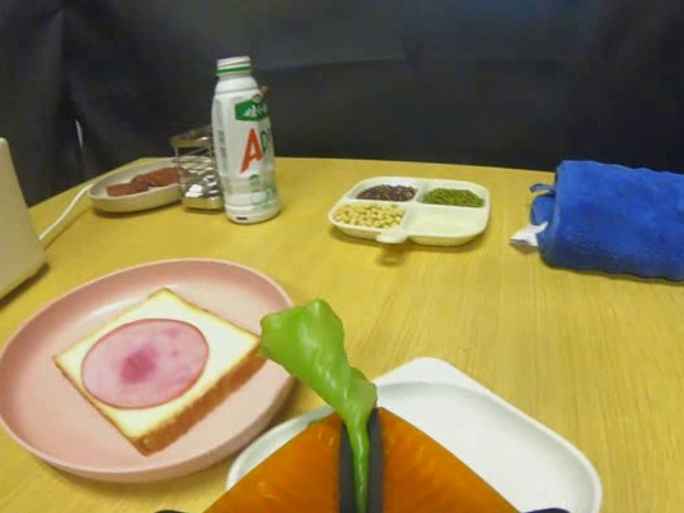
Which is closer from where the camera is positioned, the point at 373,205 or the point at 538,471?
the point at 538,471

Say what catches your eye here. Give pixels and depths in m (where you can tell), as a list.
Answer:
- leafy greens (317, 352)
- folded blue towel (634, 221): 0.305 m
- white bottle (244, 145): 0.419 m
- pink plate (46, 413): 0.186 m

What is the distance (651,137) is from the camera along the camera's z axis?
23.40 inches

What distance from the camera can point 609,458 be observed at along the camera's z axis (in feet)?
0.56

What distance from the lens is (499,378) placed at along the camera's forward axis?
23.6cm

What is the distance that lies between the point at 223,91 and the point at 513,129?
0.51 meters

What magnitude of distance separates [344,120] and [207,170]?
0.35m

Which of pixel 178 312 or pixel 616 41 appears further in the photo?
pixel 616 41

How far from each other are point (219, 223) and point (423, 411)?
0.35m

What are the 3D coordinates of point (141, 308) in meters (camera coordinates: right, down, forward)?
(-0.139, 0.042, 0.265)

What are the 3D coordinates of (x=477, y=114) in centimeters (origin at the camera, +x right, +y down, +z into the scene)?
(23.5, -28.6, 66.9)

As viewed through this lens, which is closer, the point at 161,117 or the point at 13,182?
the point at 13,182

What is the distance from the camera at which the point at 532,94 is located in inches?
24.52

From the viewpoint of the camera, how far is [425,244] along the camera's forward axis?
15.30 inches

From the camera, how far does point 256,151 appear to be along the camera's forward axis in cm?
42.8

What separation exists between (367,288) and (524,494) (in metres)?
0.22

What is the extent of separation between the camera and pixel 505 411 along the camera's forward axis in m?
0.19

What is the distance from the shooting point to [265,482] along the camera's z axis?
9.4 centimetres
